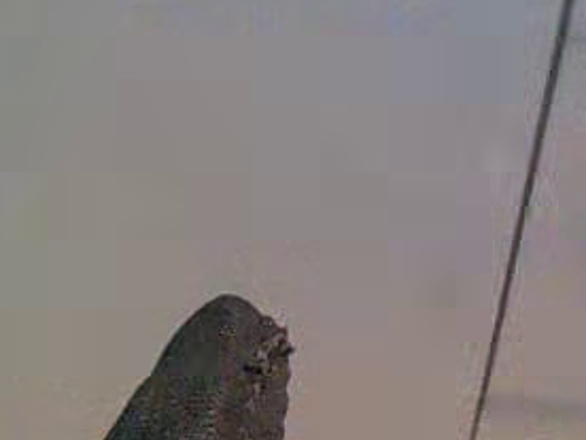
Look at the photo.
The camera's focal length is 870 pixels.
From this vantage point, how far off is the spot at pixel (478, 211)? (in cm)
about 45.3 centimetres
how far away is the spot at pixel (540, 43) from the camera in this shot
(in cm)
about 39.6 centimetres
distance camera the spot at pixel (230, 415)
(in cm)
about 7.9 centimetres
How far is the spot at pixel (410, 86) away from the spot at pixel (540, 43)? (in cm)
about 6.4 centimetres
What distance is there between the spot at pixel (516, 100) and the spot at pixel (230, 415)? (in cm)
about 36.2 centimetres
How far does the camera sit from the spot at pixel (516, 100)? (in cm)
about 41.4 centimetres
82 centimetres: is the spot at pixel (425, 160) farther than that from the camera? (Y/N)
N
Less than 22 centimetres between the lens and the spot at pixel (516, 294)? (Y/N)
N
